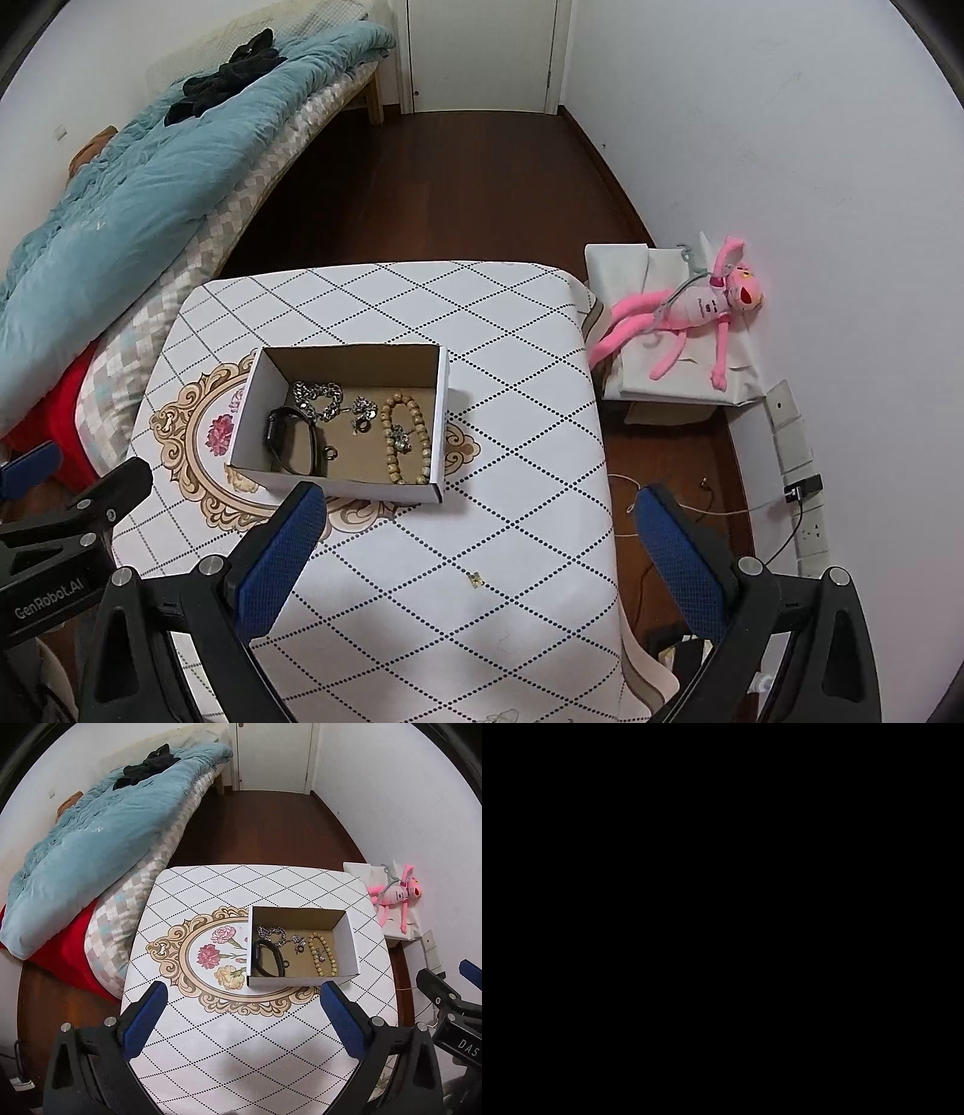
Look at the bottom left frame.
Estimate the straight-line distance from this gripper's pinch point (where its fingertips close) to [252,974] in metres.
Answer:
0.186

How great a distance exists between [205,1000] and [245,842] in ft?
3.739

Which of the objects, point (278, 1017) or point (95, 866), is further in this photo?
point (95, 866)

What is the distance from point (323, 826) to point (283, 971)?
152.8 centimetres

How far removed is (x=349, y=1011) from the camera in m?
0.072

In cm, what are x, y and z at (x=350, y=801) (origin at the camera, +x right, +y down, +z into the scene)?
(82.8, -98.0, 100.1)

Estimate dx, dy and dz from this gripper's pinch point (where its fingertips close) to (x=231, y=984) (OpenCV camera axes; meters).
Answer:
(-0.020, 0.061, 0.176)

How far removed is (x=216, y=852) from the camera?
113.3cm

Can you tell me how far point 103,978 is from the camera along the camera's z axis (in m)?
0.325

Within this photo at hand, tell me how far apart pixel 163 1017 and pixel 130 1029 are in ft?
0.846

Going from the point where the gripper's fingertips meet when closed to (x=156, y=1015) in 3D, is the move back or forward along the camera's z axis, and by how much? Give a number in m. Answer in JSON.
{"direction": "back", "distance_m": 0.042}

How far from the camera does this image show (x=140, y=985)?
0.302m

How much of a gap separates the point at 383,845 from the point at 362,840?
0.818 feet

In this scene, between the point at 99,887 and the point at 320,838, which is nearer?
the point at 99,887

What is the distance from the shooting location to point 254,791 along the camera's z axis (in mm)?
1709

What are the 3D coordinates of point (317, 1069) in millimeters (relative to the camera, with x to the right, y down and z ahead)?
(126, 240, 225)

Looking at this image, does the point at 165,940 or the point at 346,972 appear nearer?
the point at 346,972

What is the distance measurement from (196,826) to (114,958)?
1.326m

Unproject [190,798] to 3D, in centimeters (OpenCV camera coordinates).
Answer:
(-25.8, -63.9, 72.4)

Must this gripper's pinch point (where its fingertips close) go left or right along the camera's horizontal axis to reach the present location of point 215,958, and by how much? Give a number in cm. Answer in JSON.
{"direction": "left", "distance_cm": 5.0}

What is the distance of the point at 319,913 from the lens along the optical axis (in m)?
0.304

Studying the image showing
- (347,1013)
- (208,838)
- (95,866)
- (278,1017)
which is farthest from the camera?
(208,838)

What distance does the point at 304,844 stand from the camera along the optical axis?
117.7cm

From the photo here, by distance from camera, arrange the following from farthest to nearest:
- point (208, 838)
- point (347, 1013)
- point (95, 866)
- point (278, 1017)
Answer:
point (208, 838), point (95, 866), point (278, 1017), point (347, 1013)

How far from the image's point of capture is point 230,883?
416 mm

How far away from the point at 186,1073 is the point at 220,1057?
69 millimetres

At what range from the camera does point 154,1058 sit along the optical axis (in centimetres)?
23.6
